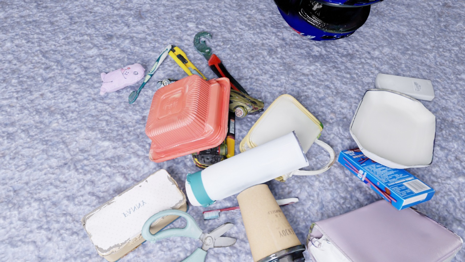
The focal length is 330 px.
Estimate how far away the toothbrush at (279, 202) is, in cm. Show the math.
Opposite edges: (203, 216), (298, 201)
Actual size parallel to the image plane ≈ 18.1 cm
Apparent size = √((298 - 203)² + (216 - 201)²) = 96 px
Distance = focal length · actual size / apparent size = 330 · 18.1 / 96 = 62.2 cm
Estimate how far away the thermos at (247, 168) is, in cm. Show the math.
Opposite edges: (186, 193), (301, 147)
Actual size parallel to the image plane ≈ 22.5 cm
Apparent size = √((301 - 186)² + (193 - 147)²) = 124 px
Distance = focal length · actual size / apparent size = 330 · 22.5 / 124 = 59.9 cm
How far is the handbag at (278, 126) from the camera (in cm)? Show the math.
Opposite edges: (261, 115), (327, 170)
Actual size parallel to the image plane ≈ 17.8 cm
Apparent size = √((327 - 261)² + (170 - 115)²) = 86 px
Distance = focal length · actual size / apparent size = 330 · 17.8 / 86 = 68.3 cm
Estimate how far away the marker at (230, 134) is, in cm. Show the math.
Opposite edges: (230, 111), (229, 157)
Actual size parallel to the image plane ≈ 9.9 cm
Apparent size = √((230 - 229)² + (157 - 111)²) = 46 px
Distance = focal length · actual size / apparent size = 330 · 9.9 / 46 = 71.0 cm
